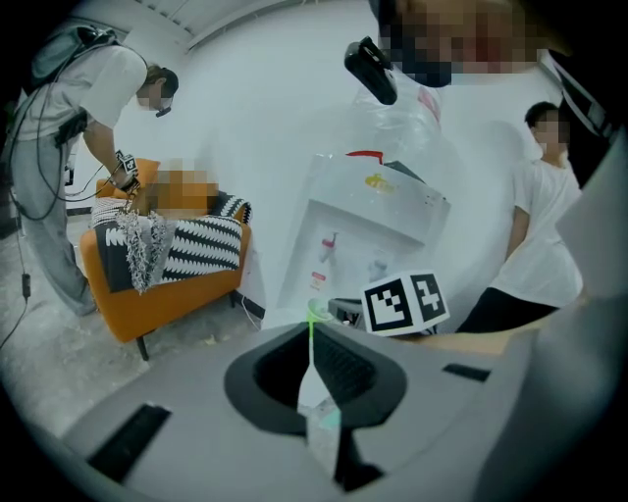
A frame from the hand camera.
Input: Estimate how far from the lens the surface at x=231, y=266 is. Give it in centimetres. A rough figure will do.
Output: 58 cm.
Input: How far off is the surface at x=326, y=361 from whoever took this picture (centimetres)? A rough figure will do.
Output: That's 8 cm.
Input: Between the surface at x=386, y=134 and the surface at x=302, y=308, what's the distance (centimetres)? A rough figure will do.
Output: Close to 46 cm.
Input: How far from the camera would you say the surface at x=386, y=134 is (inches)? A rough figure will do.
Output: 10 in, roughly.
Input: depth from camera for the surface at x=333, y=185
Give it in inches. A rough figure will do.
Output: It's 10 in away.
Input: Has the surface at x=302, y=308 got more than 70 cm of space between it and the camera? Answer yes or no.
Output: No.
